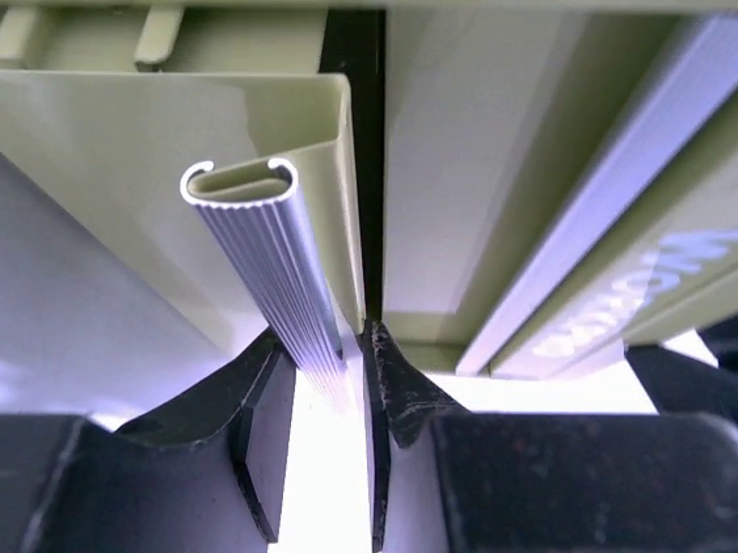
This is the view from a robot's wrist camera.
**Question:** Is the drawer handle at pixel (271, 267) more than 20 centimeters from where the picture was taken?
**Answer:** no

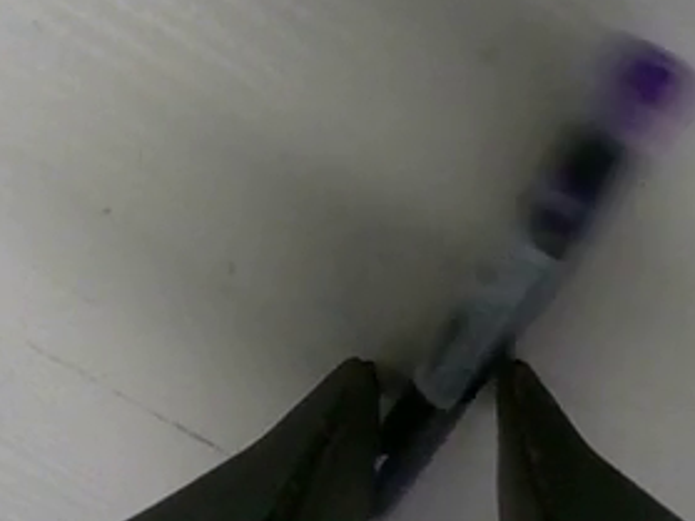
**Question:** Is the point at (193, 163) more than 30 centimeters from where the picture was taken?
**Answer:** no

